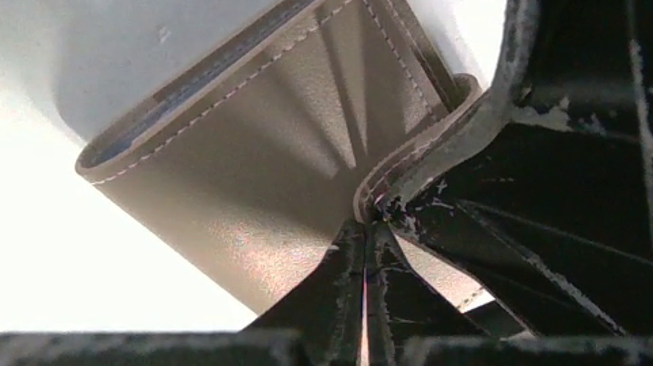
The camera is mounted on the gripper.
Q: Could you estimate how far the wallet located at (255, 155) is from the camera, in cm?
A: 13.1cm or so.
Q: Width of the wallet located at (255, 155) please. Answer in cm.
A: 5.1cm wide.
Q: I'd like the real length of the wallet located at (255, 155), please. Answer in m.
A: Around 0.077m, longest side.
